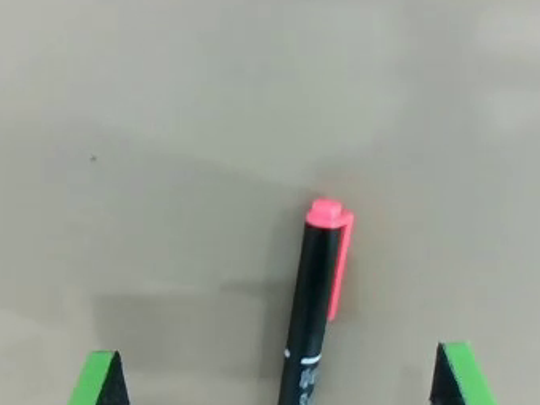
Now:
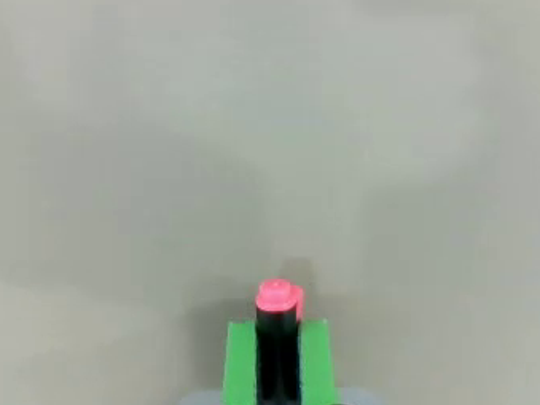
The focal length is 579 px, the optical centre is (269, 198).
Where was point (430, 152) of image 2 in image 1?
[361, 42]
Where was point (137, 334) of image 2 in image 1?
[79, 269]
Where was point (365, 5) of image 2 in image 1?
out of view
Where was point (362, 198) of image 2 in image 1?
[296, 95]
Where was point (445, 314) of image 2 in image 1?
[394, 213]
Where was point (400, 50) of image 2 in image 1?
out of view
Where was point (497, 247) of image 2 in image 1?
[440, 137]
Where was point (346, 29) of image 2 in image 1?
out of view
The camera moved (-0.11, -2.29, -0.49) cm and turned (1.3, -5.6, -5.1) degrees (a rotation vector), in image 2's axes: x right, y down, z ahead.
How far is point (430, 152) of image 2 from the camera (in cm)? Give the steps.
In image 1: (361, 42)
Lens distortion: small
With the camera's turn undone = (361, 42) rotated by (-1.3, 5.6, 5.1) degrees = (433, 64)
Shift in y = 64 - 152 = -88 px
Pixels from centre = 64 - 198 = -134 px
Depth = (focal length * move down - pixels from centre * move ahead) / shift = (579 * (-2.29) - (-134) * (-0.49)) / (-88) = (-1325.91 - 65.66) / (-88) = -1391.57 / (-88) = 15.8 cm
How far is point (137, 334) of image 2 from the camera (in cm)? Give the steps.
In image 1: (79, 269)
Lens distortion: too large to triangulate
Estimated depth: about 18.2 cm
